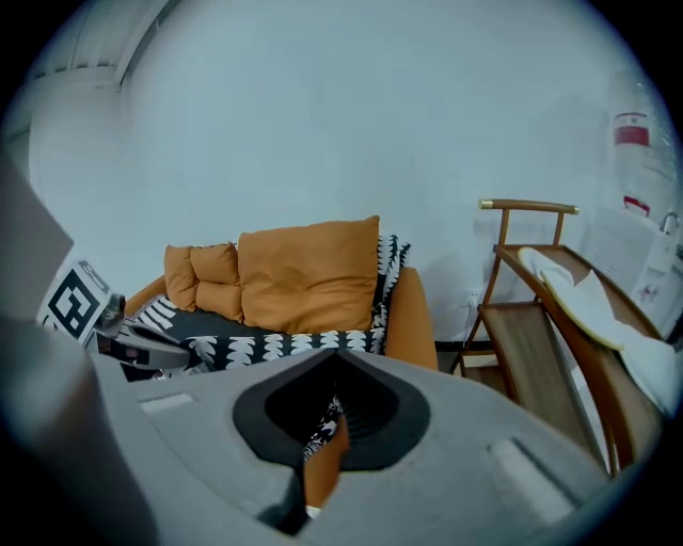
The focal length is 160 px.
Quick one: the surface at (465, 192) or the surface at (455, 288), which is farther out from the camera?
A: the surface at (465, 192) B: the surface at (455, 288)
B
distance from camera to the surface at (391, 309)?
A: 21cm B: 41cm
B
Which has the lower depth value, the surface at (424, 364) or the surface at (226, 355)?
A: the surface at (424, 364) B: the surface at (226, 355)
B
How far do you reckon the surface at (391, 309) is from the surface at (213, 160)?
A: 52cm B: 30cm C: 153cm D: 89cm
D
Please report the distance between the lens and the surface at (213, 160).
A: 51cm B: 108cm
A
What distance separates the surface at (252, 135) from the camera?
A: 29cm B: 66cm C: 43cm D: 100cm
C
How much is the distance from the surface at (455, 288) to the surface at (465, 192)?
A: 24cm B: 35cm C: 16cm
B
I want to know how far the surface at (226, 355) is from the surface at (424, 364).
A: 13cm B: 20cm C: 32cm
C
